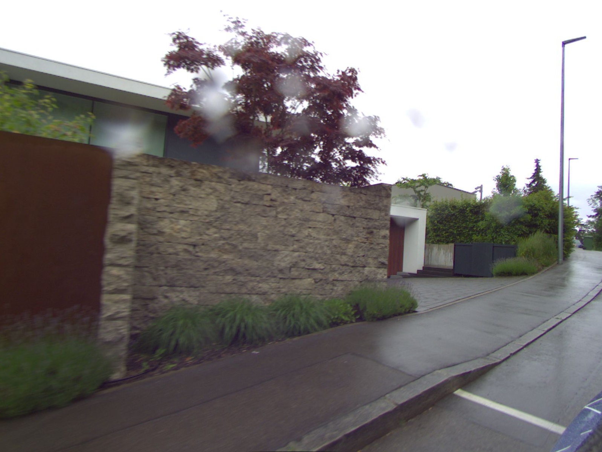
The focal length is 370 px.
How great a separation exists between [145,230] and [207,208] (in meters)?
0.83

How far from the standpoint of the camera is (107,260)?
321 centimetres

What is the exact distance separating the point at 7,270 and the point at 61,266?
0.38m

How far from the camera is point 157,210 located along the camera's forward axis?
15.5 ft

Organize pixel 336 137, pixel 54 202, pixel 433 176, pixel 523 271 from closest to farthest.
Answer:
pixel 54 202 → pixel 336 137 → pixel 523 271 → pixel 433 176

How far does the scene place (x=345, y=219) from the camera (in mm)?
5969

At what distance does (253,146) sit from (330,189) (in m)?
1.78

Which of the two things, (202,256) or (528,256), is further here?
(528,256)

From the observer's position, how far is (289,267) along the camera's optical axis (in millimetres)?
5506

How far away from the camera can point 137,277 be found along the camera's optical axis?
4.58m

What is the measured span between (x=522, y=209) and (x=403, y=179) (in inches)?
505

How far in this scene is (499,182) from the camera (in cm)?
1543

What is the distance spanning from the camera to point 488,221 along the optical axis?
15.6 metres

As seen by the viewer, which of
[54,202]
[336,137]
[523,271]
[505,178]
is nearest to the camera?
[54,202]

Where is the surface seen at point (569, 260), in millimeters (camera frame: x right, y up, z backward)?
(10291, -1253, -14471)

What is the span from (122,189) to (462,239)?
53.5 feet

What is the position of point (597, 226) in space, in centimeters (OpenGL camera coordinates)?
(5467, -16, -6954)

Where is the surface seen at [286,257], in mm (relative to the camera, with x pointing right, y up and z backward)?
(-221, -450, -5477)

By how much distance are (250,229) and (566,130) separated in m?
13.8

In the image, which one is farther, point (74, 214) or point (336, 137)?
point (336, 137)

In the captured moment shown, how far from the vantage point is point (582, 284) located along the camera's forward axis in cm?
928

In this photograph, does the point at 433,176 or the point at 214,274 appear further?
the point at 433,176

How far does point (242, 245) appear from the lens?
5.18m
